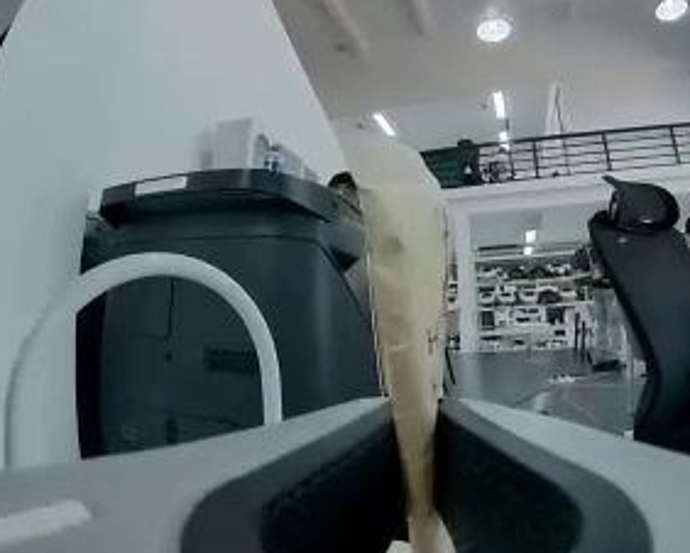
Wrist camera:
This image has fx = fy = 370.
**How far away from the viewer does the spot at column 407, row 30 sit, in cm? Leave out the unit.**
536.9

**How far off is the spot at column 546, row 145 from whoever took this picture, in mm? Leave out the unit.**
4988

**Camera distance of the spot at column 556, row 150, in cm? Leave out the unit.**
490.4

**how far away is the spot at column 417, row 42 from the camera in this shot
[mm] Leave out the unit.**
5325

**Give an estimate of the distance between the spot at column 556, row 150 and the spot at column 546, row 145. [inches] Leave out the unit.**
7.1

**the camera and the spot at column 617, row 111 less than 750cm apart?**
Yes

